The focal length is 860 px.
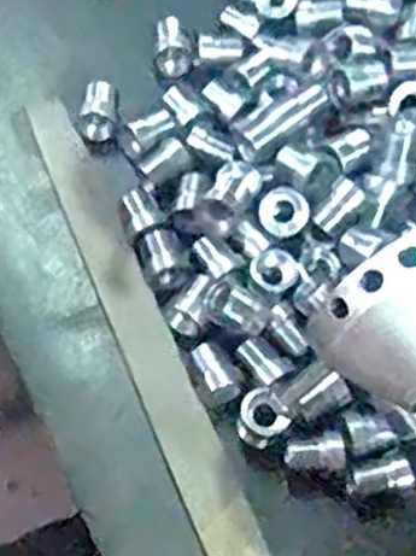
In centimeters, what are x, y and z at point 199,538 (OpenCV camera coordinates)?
(-0.3, 10.5, 33.9)

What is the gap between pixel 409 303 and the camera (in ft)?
0.653

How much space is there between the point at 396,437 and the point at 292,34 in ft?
0.675

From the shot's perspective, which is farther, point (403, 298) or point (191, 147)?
point (191, 147)

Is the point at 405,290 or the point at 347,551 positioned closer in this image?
the point at 405,290

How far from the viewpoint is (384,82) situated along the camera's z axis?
42.7 cm

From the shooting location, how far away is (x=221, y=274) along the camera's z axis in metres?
0.381

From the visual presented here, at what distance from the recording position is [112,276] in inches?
15.34

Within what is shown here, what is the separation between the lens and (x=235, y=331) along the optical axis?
36.5 centimetres

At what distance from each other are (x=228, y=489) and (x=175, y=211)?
0.129 metres

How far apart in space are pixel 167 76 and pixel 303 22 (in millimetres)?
71

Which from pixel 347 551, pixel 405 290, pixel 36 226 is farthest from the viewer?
pixel 36 226

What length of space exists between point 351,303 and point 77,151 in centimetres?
25.2

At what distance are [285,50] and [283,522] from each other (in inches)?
9.02

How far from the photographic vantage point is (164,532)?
1.123 feet

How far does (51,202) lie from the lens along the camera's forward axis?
41.0 cm

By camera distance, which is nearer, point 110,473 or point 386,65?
point 110,473

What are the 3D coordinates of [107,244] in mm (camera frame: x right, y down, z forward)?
(-46, -15, 397)

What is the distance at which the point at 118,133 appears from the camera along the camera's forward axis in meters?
0.427

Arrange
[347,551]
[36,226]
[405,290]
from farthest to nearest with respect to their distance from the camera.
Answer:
[36,226] > [347,551] > [405,290]

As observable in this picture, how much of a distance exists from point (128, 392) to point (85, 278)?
2.30 inches

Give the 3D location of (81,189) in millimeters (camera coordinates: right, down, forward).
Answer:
(-61, -42, 413)

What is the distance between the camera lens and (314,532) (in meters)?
0.342
